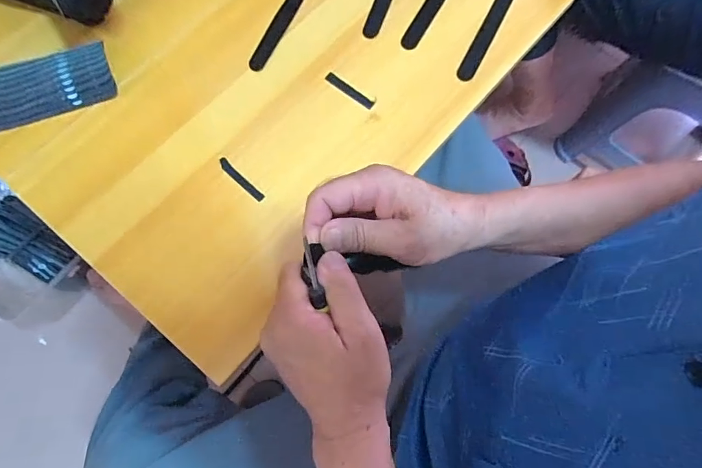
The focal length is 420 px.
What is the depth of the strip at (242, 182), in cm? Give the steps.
Endpoints: (219, 159), (262, 201)
Actual span ≈ 6.0 cm
Apparent span = √((262 - 219)² + (201 - 159)²) = 60 px
Distance from the camera = focal length · actual span / apparent span = 420 · 6.0 / 60 = 42.0 cm
